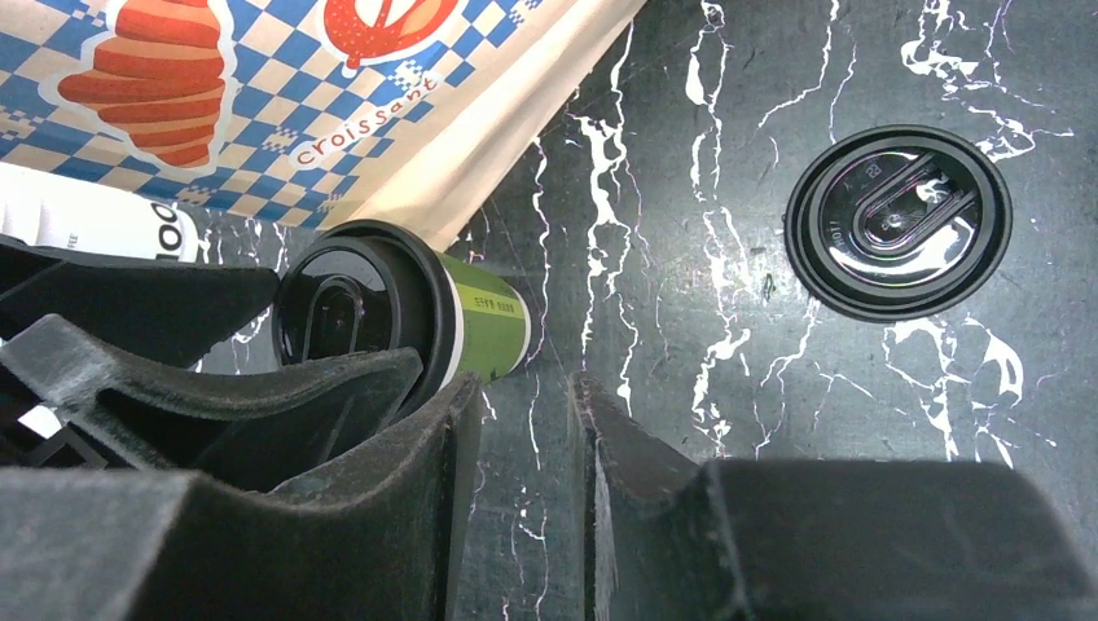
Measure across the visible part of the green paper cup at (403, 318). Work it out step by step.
Real span ≈ 12.1 cm
Edges: (287, 274), (518, 363)
Apparent span = √((518 - 287)² + (363 - 274)²) = 248 px
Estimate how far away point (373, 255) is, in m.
0.21
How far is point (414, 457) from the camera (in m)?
0.09
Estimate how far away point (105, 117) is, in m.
0.15
